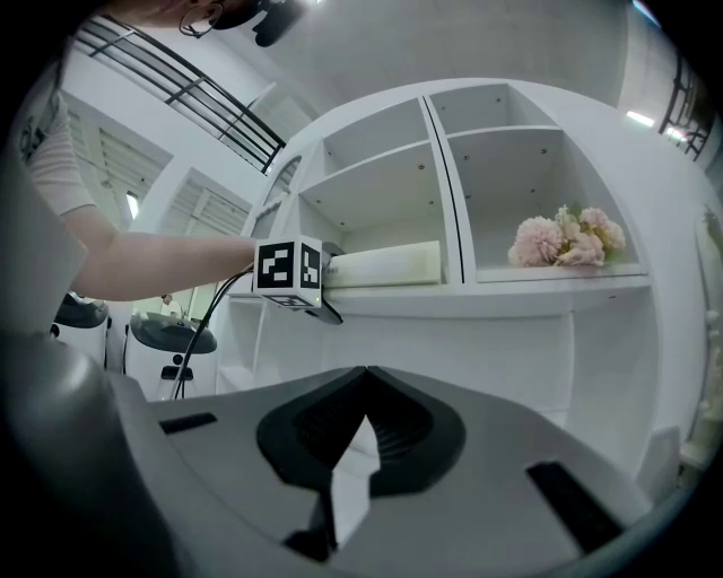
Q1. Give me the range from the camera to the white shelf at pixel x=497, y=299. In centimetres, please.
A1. 18.7 cm

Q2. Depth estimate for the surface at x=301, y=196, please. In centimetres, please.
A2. 47.1 cm

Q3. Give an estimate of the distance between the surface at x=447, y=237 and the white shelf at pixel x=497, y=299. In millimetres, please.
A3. 105 mm

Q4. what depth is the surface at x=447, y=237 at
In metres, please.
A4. 0.212 m

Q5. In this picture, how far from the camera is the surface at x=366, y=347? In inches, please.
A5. 18.7 in

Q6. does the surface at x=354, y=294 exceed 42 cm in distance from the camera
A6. no

